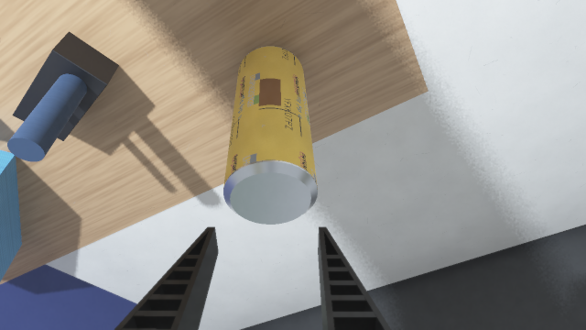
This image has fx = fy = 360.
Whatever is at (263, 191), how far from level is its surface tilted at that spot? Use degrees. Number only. 0
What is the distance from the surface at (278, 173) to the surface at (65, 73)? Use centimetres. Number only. 18.4
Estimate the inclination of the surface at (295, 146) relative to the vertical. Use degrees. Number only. 0
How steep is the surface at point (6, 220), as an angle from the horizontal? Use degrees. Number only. 90
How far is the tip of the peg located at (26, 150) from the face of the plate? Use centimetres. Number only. 7.0
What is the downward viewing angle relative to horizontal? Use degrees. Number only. 45
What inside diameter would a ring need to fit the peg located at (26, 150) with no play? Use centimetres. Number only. 1.9
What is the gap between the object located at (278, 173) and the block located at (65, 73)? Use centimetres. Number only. 9.3
